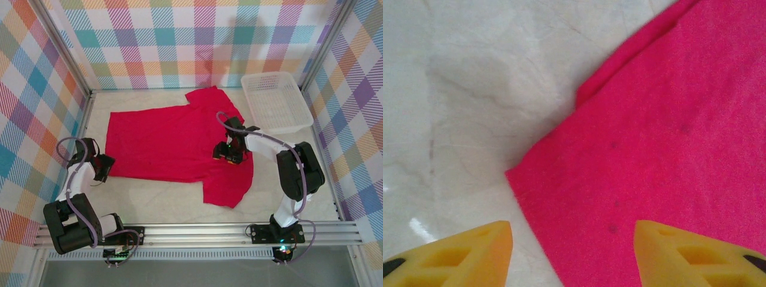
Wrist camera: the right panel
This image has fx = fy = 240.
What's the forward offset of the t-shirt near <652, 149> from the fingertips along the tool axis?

Approx. 71 mm.

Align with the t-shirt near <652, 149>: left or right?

Right, that's it.

